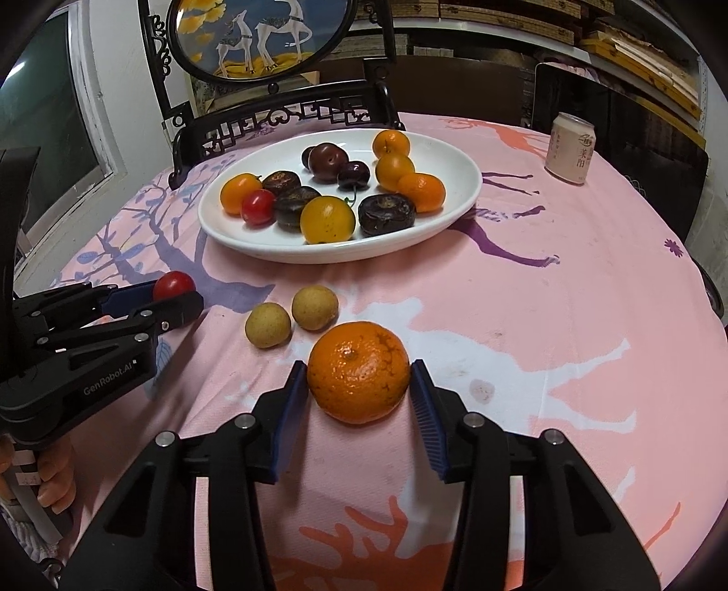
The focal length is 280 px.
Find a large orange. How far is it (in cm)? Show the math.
Pixel: (360, 362)
Edges: (307, 372), (409, 372)
Size in pixels = 409 - 307 = 102 px
True size: about 4.2 cm
Distance = focal length * true size / size in pixels = 280 * 4.2 / 102 = 11.5 cm
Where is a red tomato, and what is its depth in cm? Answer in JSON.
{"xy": [256, 210], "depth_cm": 20.5}
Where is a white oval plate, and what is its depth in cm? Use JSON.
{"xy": [456, 169], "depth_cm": 23.8}
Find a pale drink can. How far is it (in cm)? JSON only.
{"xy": [572, 142], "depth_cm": 23.3}
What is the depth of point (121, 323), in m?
0.09
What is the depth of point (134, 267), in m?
0.22
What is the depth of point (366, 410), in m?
0.10
